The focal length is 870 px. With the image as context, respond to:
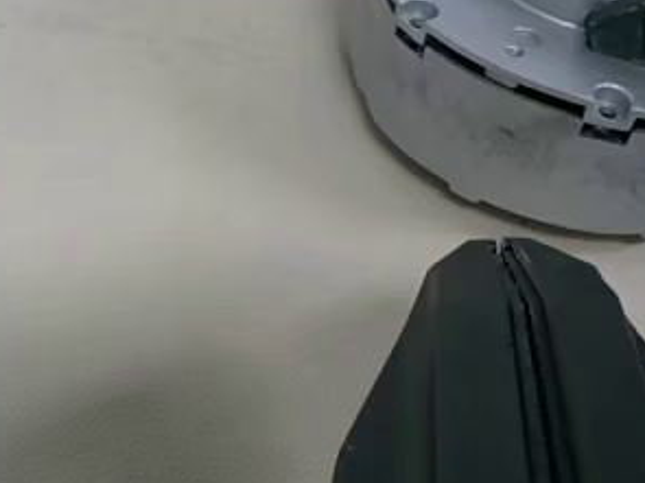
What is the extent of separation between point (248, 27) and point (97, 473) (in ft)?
0.325

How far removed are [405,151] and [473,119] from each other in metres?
0.019

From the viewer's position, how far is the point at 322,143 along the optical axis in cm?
16.1

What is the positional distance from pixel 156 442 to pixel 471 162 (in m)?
0.068

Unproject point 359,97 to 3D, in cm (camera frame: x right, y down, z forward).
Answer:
(0.8, -2.9, 17.0)

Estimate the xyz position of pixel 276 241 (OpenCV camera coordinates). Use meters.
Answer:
(-0.007, 0.000, 0.145)

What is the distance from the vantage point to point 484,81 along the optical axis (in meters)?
0.134

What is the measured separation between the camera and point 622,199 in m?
0.143

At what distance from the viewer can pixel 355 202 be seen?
0.153m

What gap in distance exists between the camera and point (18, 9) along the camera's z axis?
174mm

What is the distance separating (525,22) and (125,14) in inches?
3.27

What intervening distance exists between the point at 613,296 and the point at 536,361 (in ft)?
0.039

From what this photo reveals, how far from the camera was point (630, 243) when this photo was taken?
6.10 inches

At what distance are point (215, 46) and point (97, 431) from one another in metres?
0.085

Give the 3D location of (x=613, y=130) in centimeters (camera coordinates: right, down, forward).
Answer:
(4.6, -1.8, 13.2)

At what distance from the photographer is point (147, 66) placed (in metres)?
0.169

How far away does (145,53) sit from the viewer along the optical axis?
0.171 metres

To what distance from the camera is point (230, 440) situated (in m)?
0.118
